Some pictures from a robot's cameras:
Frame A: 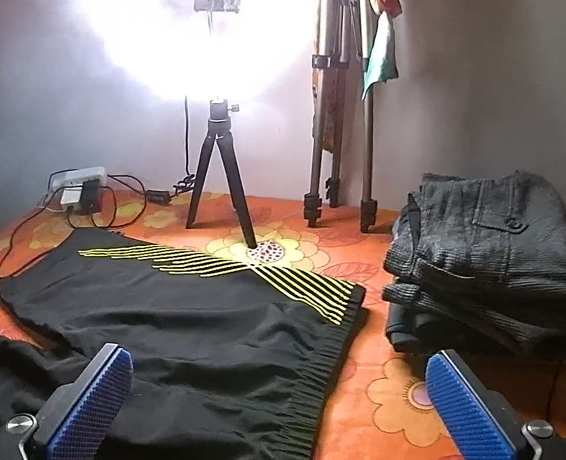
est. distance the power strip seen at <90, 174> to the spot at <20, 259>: 23cm
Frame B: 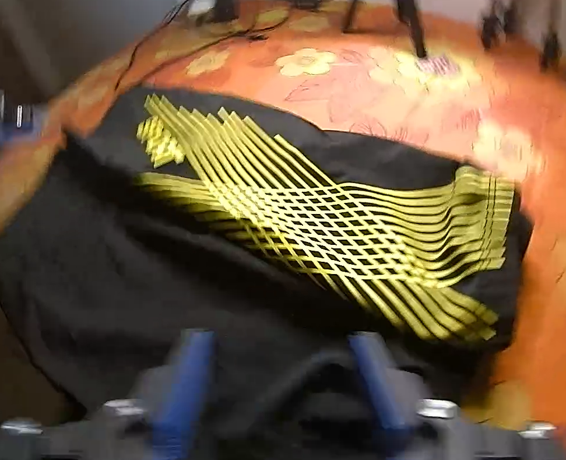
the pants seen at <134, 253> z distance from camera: 26cm
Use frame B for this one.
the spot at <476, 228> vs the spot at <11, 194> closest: the spot at <476, 228>
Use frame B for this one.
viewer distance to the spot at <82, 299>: 25cm
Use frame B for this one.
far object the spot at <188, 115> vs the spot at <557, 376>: the spot at <188, 115>
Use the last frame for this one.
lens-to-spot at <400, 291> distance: 19cm
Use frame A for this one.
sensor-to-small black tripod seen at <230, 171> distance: 48cm
